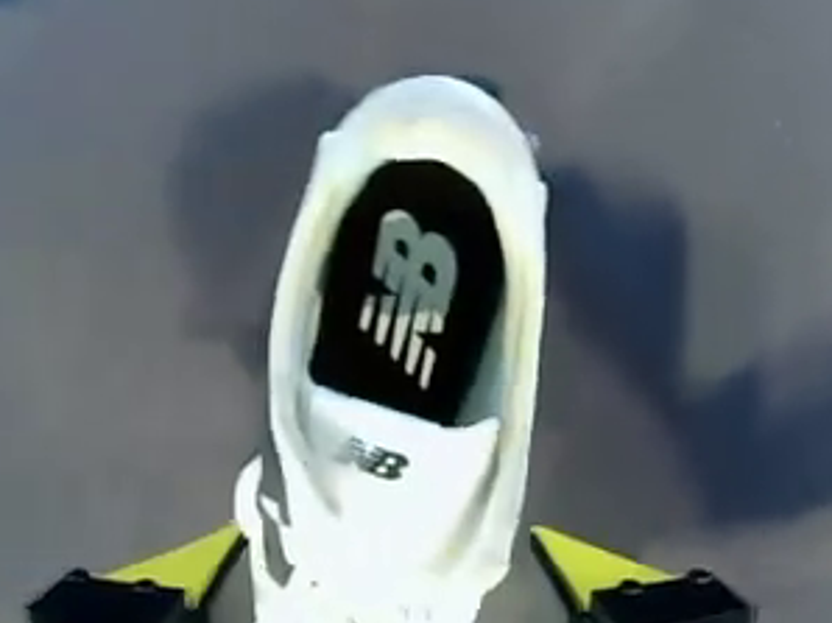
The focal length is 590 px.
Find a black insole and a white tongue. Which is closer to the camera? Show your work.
Black insole: pixel (411, 275), depth ≈ 20.4 cm
White tongue: pixel (400, 476), depth ≈ 15.2 cm
Compare the depths: 15.2 < 20.4
Answer: white tongue
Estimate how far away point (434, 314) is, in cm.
20.5
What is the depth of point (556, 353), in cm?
24.8
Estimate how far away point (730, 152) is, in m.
0.23
